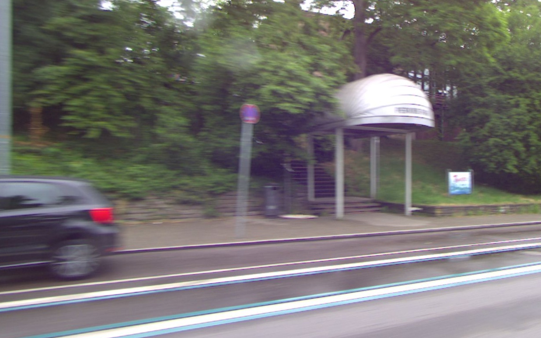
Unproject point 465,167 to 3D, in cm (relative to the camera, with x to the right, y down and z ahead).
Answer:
(902, -9, 1902)

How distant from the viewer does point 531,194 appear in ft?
56.8

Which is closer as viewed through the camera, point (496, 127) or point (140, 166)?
point (140, 166)

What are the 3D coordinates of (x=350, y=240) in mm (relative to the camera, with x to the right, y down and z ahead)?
(1844, 1584, 9763)

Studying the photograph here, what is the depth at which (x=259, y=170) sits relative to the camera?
1496 centimetres

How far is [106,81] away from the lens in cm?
1408

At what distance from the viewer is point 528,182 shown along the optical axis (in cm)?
2141

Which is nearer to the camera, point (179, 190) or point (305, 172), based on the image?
point (179, 190)

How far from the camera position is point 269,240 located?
31.7 ft

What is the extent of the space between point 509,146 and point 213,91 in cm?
1242

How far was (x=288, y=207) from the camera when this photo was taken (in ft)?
47.5

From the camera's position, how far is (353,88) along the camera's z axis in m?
13.0

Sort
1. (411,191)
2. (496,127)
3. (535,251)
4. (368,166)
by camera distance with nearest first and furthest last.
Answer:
(535,251), (411,191), (496,127), (368,166)

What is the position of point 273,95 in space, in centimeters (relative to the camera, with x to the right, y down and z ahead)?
(10, -197, 1210)

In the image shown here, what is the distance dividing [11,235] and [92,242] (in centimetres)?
103

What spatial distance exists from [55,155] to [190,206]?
163 inches

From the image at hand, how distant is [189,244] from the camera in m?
9.00

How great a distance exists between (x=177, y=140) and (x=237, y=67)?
269cm

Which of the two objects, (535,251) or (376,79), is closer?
(535,251)

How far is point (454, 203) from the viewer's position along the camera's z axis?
48.1ft

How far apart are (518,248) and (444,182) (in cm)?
1026

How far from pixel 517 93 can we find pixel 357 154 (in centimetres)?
782

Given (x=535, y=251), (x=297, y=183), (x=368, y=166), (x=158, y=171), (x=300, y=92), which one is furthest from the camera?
(x=368, y=166)
